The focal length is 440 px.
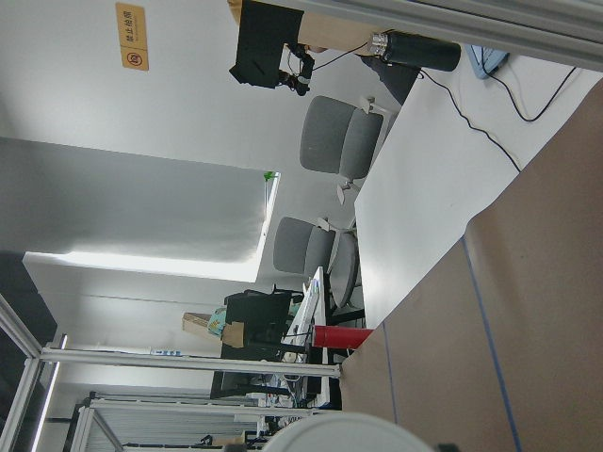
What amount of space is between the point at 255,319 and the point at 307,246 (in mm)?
1094

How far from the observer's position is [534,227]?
610 mm

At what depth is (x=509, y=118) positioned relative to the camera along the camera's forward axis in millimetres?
864

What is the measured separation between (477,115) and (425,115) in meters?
0.274

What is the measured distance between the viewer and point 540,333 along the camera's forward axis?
0.580m

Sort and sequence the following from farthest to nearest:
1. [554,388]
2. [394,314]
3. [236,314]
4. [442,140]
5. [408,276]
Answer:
[236,314] > [408,276] > [442,140] > [394,314] > [554,388]

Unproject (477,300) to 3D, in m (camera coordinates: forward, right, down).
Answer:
(0.726, 0.291, 0.127)

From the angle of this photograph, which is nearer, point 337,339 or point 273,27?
point 273,27

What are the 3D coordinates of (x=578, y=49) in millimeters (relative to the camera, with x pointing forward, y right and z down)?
(450, 286, -182)

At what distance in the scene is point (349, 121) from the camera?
2.471 m

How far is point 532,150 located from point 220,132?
101.01 inches

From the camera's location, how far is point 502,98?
0.891 m

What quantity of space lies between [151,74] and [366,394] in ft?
7.731

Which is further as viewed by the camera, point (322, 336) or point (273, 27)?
point (322, 336)

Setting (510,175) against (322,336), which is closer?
(510,175)

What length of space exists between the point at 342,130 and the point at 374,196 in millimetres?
1006

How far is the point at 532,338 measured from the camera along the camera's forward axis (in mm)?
592

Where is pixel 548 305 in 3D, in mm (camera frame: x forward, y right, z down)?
(570, 323, 106)

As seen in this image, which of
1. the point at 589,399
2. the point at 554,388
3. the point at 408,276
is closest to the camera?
the point at 589,399

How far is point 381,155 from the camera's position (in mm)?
1563

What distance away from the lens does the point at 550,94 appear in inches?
29.71

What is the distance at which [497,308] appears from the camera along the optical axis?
0.674 m

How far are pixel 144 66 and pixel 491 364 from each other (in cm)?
263.5
